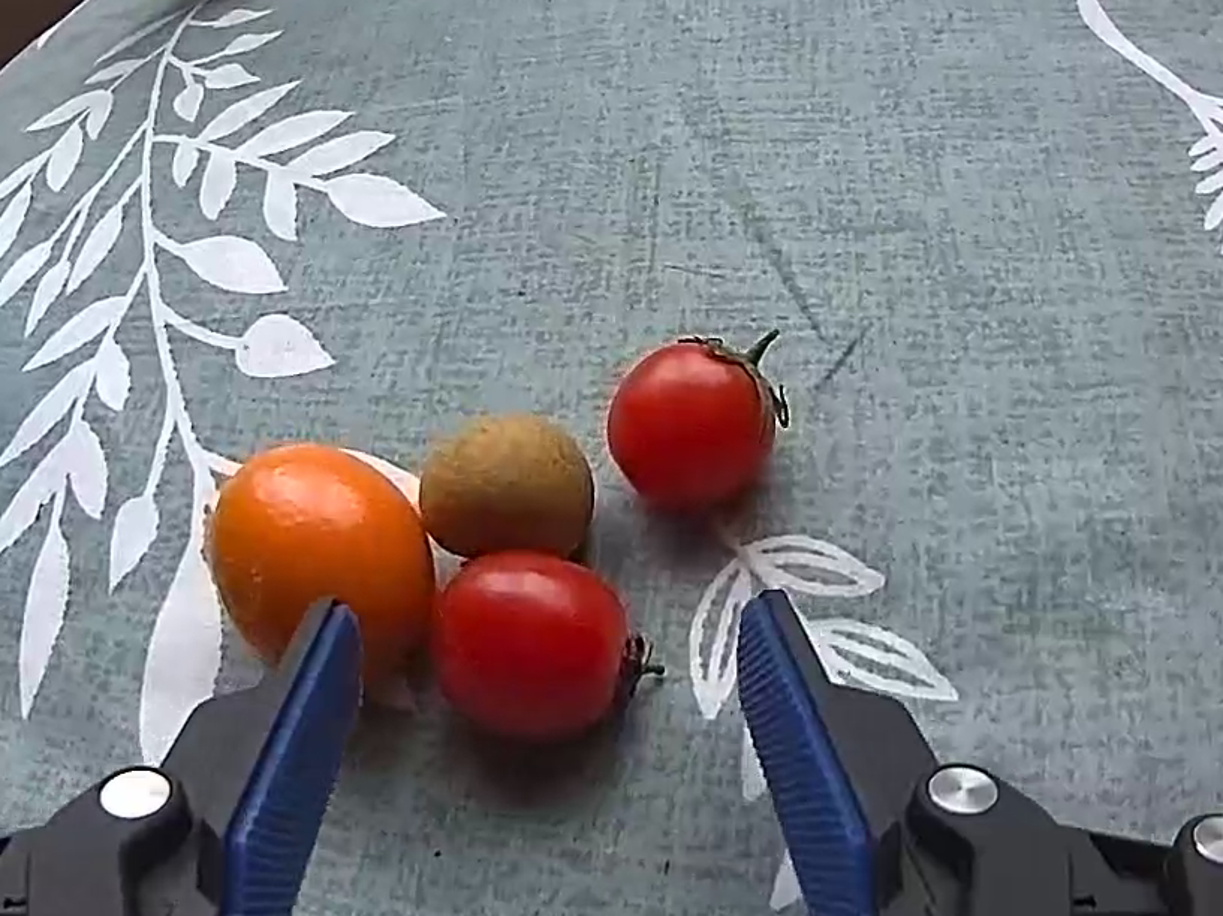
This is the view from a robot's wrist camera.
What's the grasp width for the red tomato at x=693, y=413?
0.030 m

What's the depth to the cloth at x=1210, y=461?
0.130 m

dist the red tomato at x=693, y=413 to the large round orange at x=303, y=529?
0.064 m

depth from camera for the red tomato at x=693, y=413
0.145 m

